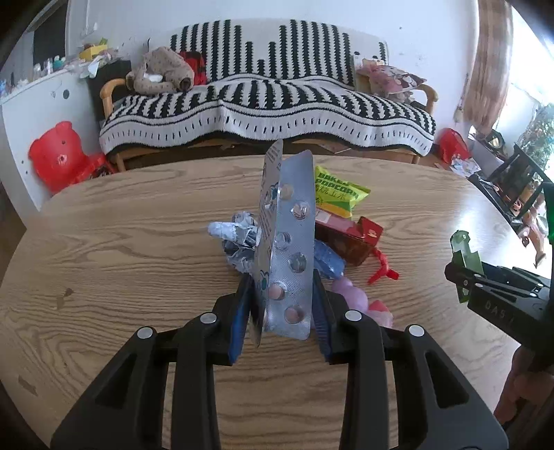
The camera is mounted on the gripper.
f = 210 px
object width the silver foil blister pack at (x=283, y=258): 0.028 metres
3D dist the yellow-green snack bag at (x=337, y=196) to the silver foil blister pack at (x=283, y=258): 0.160 metres
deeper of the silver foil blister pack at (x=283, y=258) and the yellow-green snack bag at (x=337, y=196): the yellow-green snack bag
